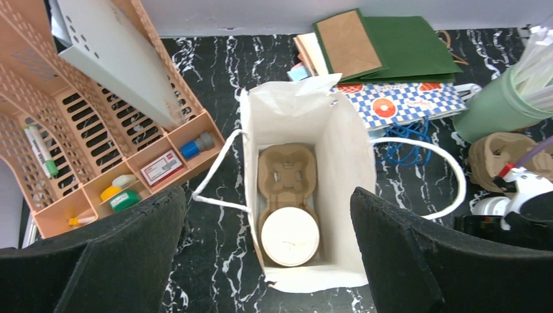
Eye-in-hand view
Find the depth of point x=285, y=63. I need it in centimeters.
65.4 centimeters

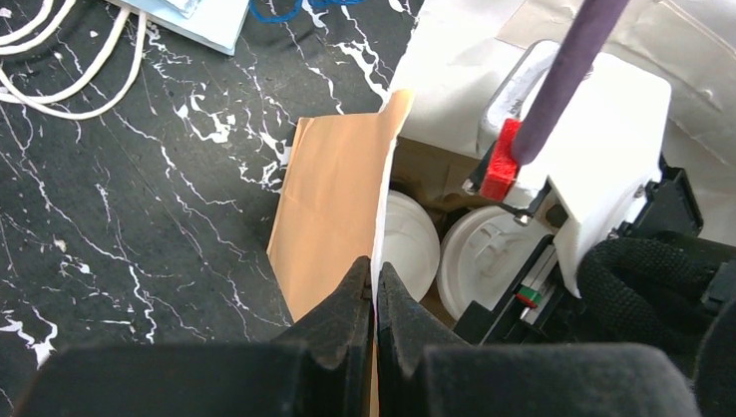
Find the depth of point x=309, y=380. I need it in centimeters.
3.8 centimeters

